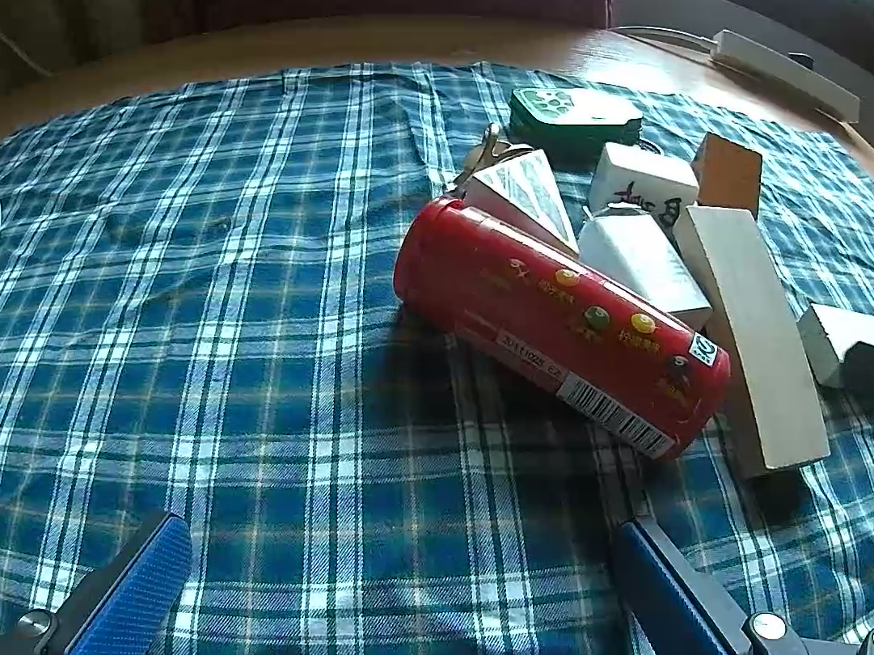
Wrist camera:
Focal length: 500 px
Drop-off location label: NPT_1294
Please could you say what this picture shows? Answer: It shows a gripper's view of a red cylinder, assorted blocks and other small items gathered on a plaid cloth.
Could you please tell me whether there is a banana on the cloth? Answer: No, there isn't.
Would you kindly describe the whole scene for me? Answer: A table is covered with a blue, green and white plaid cloth, with bare wood showing at the far edge. A red cylindrical container lies on its side among several pale blocks, an orange-brown block and a small green box. Two blue-padded gripper fingers reach in from the bottom corners.
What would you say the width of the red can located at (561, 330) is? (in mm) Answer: 31 mm
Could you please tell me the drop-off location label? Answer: NPT_1294
